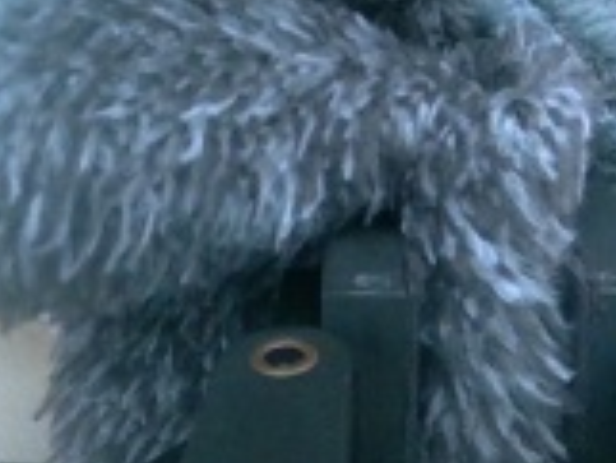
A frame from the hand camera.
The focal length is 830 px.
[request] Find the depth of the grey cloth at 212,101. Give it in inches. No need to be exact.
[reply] 3 inches
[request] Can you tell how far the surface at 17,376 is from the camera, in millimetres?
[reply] 163 millimetres
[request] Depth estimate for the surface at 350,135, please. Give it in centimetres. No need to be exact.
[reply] 9 centimetres
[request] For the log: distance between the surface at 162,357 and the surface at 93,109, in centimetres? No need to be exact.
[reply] 3 centimetres
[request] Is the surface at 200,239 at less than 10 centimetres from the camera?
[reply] Yes
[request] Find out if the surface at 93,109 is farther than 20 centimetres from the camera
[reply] No
